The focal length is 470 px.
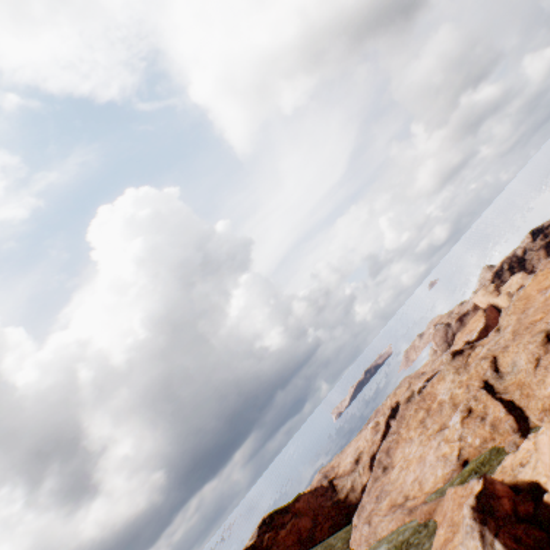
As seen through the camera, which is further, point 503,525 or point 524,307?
point 524,307

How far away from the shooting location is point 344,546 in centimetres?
5062

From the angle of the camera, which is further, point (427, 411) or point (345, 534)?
point (427, 411)

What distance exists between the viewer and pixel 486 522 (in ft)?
76.7

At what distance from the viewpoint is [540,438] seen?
2869cm

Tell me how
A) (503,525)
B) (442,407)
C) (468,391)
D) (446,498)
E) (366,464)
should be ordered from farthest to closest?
(366,464), (442,407), (468,391), (446,498), (503,525)

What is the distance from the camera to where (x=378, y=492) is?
177ft

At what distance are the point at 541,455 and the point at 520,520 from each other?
185 inches

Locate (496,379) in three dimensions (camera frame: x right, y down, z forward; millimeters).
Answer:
(23061, 10522, 47457)

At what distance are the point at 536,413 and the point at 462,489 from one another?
12766 mm

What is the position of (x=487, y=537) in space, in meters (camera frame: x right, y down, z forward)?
(10.12, 12.07, 22.52)

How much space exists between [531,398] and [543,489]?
53.2ft

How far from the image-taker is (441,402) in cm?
6300

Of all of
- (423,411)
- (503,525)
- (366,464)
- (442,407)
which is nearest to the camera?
(503,525)

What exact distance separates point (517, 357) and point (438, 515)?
19077 millimetres

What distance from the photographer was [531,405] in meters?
40.3

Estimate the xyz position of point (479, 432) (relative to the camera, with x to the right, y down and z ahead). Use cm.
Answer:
(1869, 1391, 4239)

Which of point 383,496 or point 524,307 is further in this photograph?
point 524,307

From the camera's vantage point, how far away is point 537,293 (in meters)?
54.5

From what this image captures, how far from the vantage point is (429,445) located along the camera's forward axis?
50.4 m

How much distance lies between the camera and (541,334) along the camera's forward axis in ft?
137

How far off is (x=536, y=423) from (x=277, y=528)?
41.8m

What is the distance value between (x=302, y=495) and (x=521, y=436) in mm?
42377
